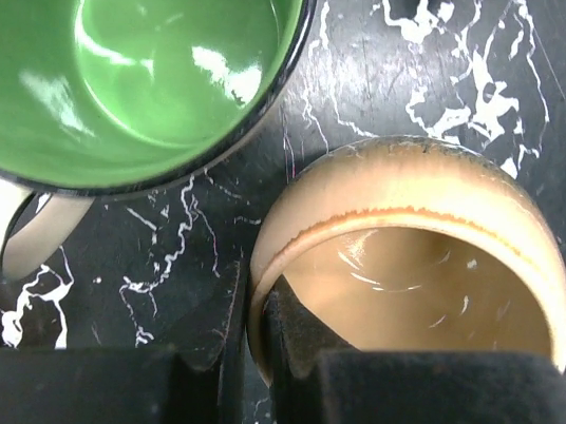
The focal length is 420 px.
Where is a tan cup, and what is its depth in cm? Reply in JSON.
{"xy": [404, 239], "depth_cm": 17.7}
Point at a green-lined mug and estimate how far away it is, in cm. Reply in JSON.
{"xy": [88, 83], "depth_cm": 18.2}
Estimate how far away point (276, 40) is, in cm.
17.9
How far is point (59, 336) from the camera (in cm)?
22.2
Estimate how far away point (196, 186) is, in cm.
20.2
